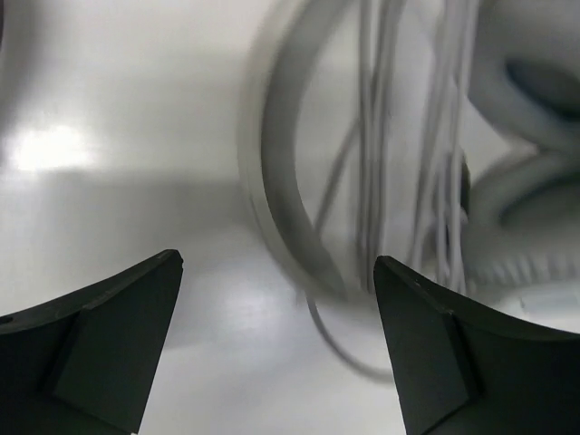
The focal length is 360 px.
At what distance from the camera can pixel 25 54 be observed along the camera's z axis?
12.8cm

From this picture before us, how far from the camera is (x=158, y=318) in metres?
0.13

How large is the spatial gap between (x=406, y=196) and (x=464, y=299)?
12.5 centimetres

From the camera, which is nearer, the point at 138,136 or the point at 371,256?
the point at 138,136

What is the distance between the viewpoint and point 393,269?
12.2 cm

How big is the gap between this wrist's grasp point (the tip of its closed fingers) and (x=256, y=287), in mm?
41

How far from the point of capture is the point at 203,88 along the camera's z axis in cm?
15.4

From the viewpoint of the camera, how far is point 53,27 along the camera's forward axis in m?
0.13

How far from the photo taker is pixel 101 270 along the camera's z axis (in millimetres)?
153

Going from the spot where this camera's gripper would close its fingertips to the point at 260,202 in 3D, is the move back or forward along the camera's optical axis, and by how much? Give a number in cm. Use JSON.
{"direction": "forward", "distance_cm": 2.6}

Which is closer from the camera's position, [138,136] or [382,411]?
[138,136]

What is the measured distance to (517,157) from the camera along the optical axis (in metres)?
0.23

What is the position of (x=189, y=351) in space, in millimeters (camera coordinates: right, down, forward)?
(-50, 65, 177)

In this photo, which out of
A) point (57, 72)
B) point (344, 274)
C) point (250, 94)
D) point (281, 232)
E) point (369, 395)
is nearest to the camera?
point (57, 72)

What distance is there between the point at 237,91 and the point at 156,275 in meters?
0.09

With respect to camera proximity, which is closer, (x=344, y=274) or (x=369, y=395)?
(x=344, y=274)

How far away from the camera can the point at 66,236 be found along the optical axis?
0.14 m

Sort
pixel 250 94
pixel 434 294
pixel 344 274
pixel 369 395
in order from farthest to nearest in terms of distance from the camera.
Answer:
pixel 369 395 > pixel 344 274 > pixel 250 94 > pixel 434 294

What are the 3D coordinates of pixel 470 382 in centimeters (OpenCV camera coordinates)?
(3.6, 3.2, 7.0)

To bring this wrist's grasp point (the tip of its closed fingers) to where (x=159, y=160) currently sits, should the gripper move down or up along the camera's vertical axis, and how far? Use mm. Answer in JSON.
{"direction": "up", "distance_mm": 42}

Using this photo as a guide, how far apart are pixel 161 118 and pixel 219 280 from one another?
3.13 inches

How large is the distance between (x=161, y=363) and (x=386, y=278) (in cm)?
11.7

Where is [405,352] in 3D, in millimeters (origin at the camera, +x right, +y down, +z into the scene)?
(35, 41, 109)

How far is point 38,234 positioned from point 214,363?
0.334 ft

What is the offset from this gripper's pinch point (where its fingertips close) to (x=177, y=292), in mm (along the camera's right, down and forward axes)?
(-41, 13, 0)

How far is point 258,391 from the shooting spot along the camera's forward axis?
0.20 metres

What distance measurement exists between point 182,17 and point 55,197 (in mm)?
89
